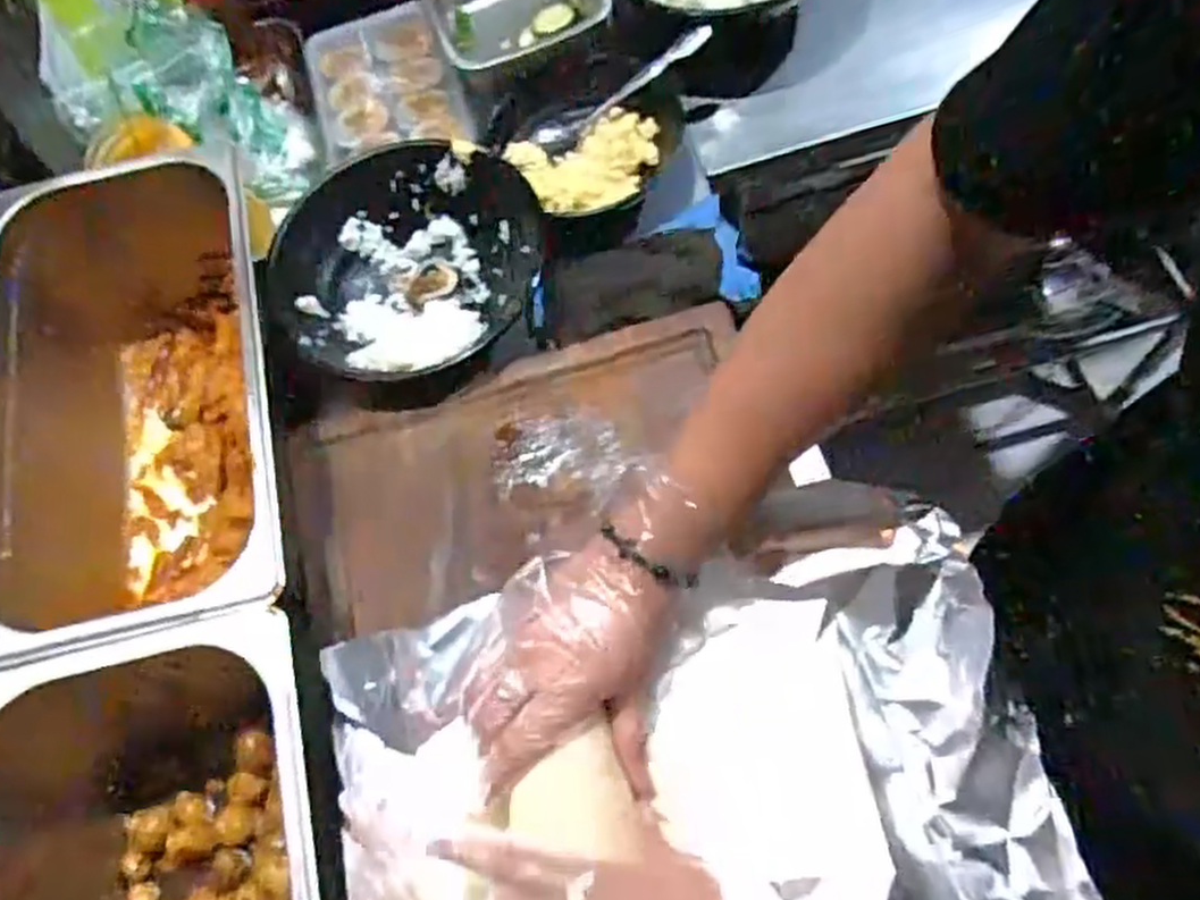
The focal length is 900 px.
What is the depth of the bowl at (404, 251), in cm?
64.7
